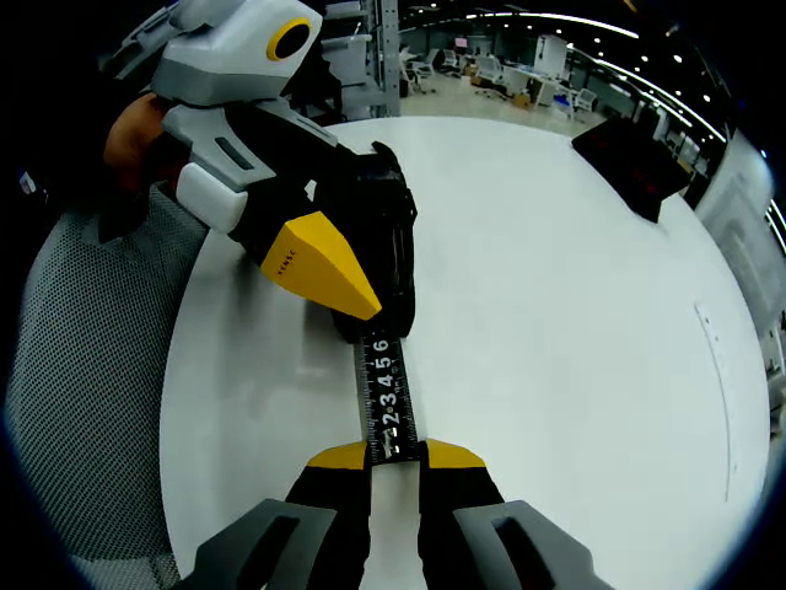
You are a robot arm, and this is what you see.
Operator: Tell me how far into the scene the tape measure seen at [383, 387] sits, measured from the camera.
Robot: 11.9 cm
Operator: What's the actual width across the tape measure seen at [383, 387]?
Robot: 2.3 cm
